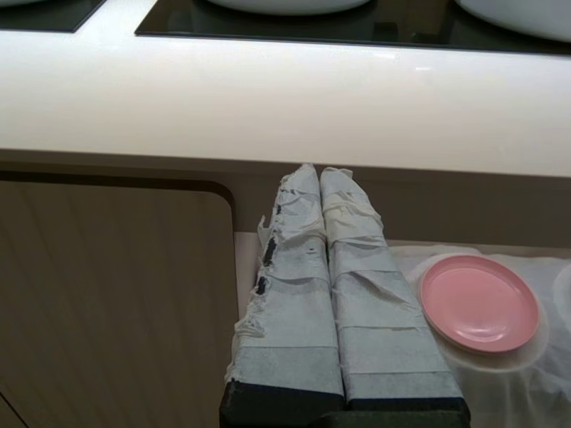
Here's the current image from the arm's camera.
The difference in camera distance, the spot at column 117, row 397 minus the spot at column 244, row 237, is 22 cm.
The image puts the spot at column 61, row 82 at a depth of 52 cm.
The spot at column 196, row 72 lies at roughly 55 cm from the camera.
